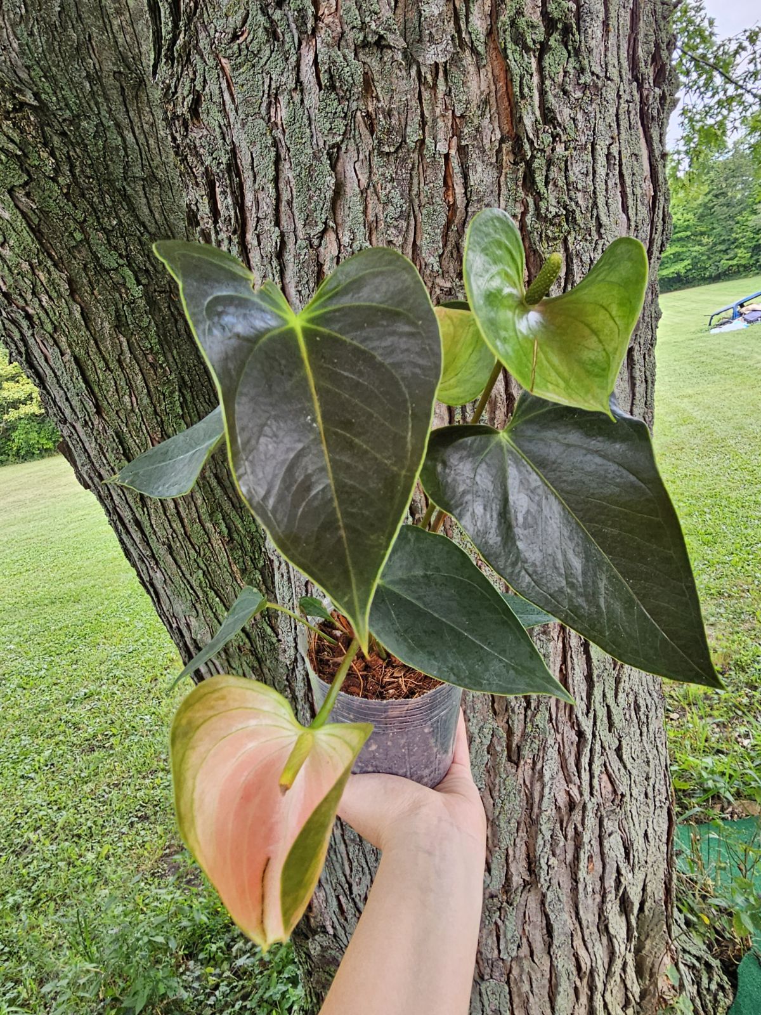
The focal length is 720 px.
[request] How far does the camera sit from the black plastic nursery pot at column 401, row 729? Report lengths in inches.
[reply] Close to 18.7 inches.
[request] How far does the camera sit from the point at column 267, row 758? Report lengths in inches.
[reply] Close to 13.7 inches.
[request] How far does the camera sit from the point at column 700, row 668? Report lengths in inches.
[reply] Close to 12.9 inches.
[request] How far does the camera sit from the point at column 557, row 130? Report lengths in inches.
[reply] Close to 21.7 inches.
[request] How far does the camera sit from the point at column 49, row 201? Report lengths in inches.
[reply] Close to 25.5 inches.
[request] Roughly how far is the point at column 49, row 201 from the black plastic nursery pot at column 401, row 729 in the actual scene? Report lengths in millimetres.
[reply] I get 553 millimetres.
